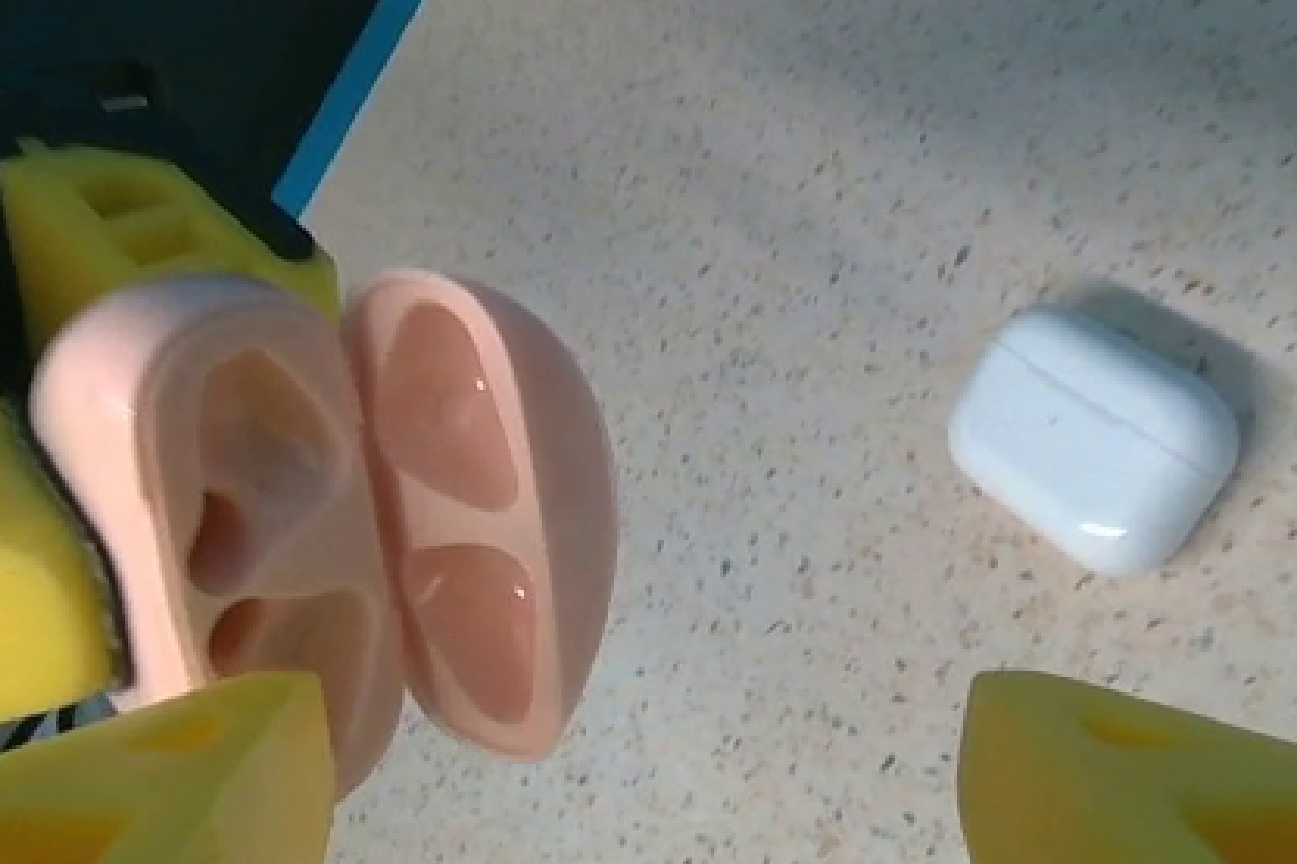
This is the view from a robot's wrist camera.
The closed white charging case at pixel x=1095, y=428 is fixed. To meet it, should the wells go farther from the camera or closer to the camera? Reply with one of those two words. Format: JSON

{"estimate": "farther"}

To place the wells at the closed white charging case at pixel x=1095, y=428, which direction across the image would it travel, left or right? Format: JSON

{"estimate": "right"}

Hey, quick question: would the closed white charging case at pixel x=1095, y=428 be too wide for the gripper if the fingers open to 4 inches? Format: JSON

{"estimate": false}

